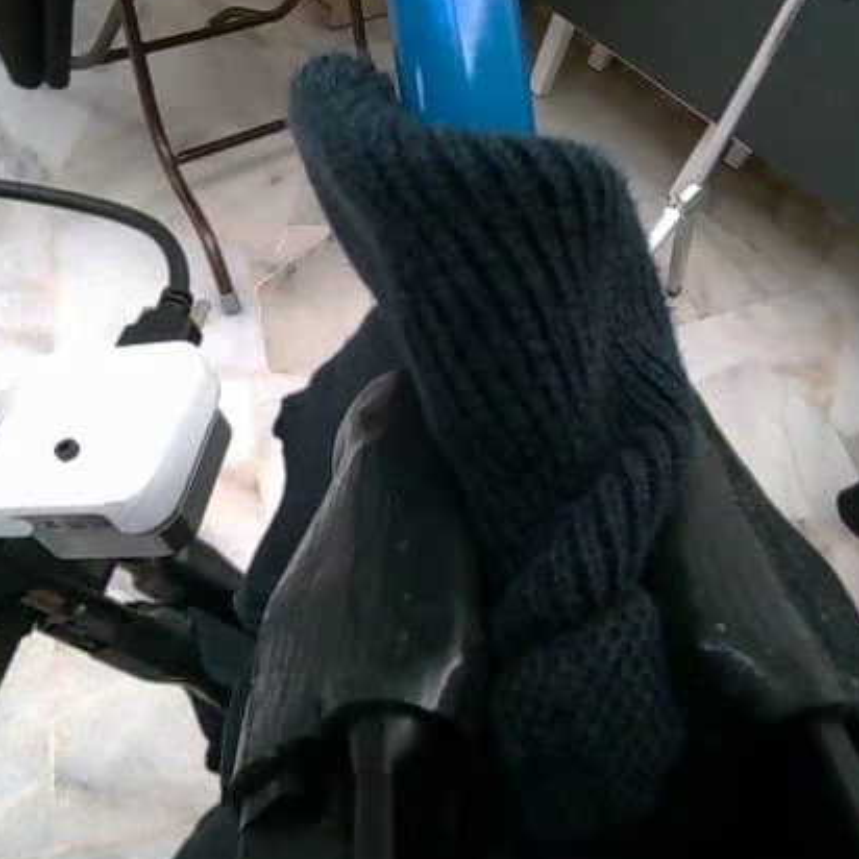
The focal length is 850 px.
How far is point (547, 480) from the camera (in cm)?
6.1
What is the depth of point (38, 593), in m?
0.24
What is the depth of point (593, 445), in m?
0.06
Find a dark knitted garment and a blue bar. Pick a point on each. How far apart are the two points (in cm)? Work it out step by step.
Dark knitted garment: pixel (497, 249), depth ~ 5.6 cm
Blue bar: pixel (455, 17), depth ~ 7.3 cm
Difference across the image ~ 2.4 cm
Depth difference = 7.3 - 5.6 = 1.7 cm
Straight-line distance = sqrt(difference across the image**2 + depth difference**2) = sqrt(2.4**2 + 1.7**2) = 2.9 cm
